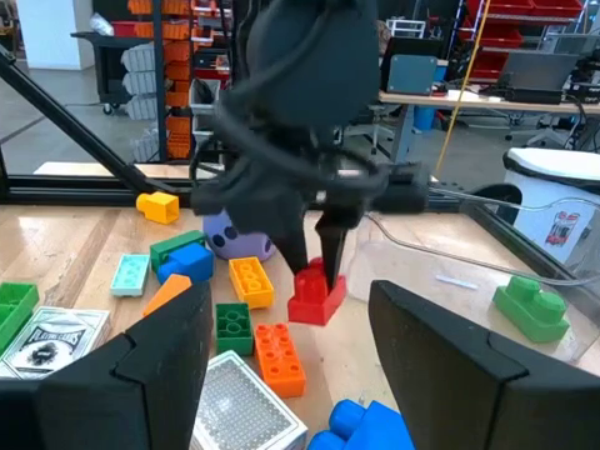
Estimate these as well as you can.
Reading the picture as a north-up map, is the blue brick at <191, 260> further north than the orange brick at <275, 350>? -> yes
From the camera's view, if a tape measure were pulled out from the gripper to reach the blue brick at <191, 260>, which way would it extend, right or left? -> left
